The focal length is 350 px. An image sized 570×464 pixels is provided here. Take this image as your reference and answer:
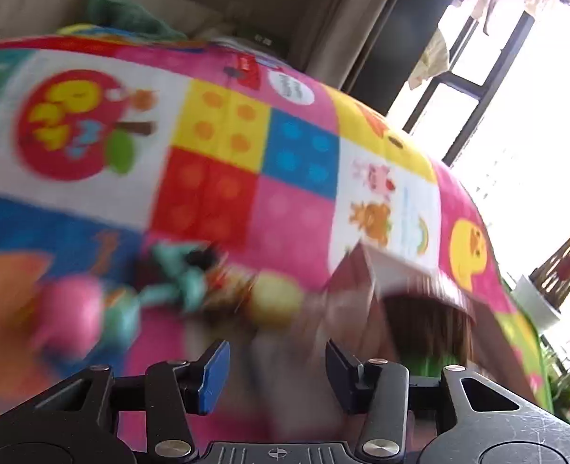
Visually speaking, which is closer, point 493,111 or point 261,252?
point 261,252

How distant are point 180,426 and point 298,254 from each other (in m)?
0.316

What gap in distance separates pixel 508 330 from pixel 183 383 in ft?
1.890

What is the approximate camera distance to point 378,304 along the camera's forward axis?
24.8 centimetres

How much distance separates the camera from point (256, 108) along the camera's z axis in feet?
1.307

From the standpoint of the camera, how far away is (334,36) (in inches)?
28.43

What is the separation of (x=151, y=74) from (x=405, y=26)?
0.849 meters

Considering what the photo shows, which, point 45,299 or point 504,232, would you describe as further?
point 504,232

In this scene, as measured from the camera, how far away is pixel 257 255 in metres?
0.350

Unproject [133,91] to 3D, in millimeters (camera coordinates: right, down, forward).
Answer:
(-158, -151, 328)

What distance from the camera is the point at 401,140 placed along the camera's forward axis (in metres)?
0.544

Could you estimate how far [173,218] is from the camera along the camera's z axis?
0.324m

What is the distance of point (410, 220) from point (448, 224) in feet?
0.313

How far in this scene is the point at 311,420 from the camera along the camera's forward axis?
208 millimetres

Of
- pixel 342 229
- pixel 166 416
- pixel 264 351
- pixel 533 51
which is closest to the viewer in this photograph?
pixel 166 416

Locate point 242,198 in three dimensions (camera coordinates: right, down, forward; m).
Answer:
(-0.044, -0.034, 0.362)

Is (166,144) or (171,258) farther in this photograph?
(166,144)

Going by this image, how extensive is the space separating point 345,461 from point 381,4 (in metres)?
0.875

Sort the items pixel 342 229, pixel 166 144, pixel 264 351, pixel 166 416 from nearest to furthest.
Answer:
pixel 166 416
pixel 264 351
pixel 166 144
pixel 342 229

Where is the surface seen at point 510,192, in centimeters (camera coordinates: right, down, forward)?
(160.5, -31.5, 214.3)

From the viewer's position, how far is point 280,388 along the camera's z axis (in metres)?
0.233

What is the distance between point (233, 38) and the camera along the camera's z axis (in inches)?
32.38

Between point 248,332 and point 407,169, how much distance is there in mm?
367
